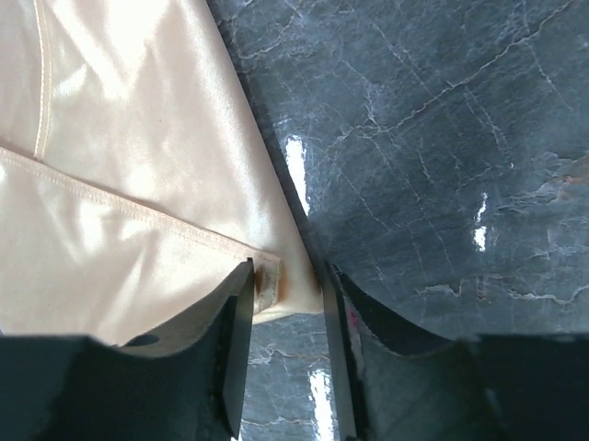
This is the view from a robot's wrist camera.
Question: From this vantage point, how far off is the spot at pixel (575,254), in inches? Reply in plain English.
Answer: Close to 4.6 inches.

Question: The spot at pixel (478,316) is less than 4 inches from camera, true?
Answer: No.

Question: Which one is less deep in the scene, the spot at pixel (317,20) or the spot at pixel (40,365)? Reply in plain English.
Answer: Pretty sure it's the spot at pixel (40,365).

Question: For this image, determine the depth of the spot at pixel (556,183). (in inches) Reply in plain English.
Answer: The camera is 4.5 inches from the spot at pixel (556,183).

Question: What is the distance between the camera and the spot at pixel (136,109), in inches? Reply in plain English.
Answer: Close to 6.5 inches.

